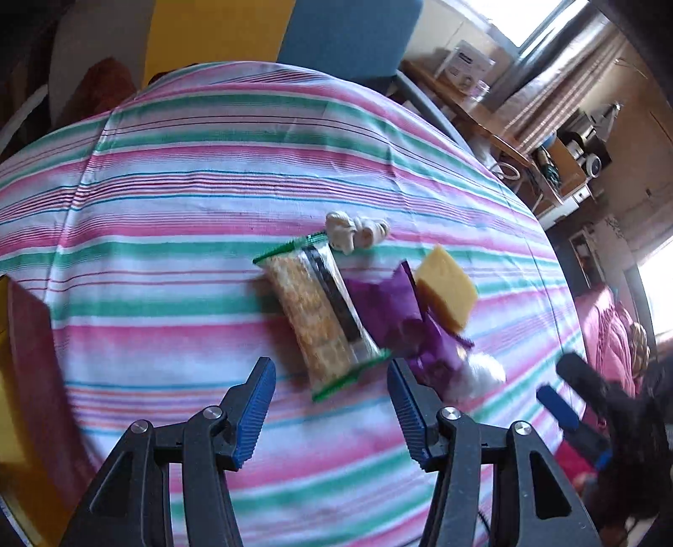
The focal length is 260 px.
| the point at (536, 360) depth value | 11.0 inches. |
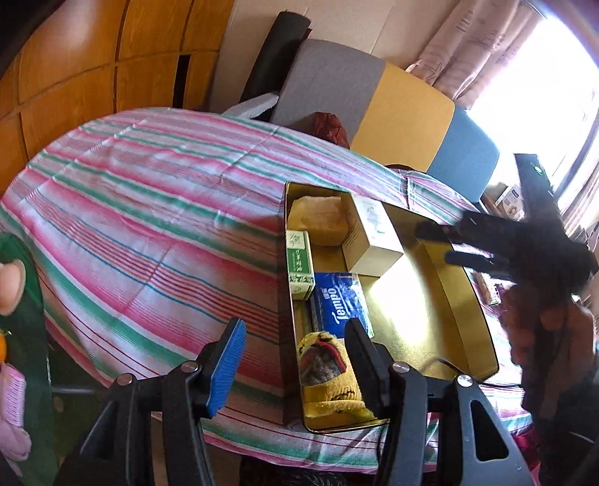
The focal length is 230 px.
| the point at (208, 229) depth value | 10.5 inches. |
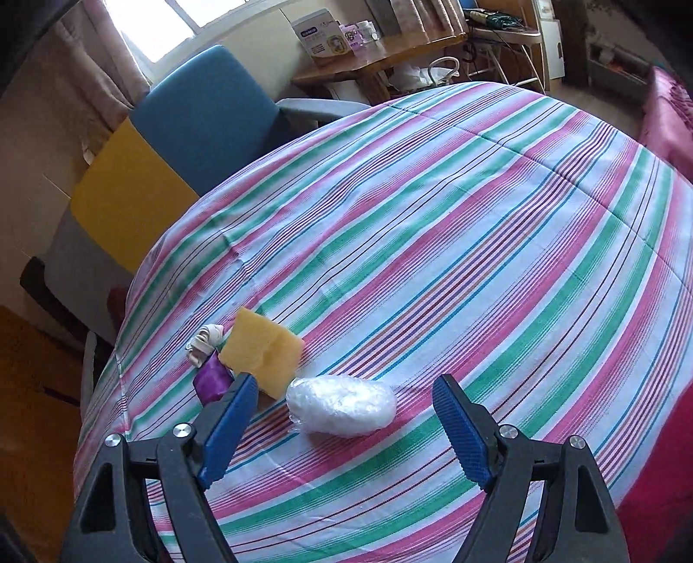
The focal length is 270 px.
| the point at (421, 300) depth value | 7.8 inches. |
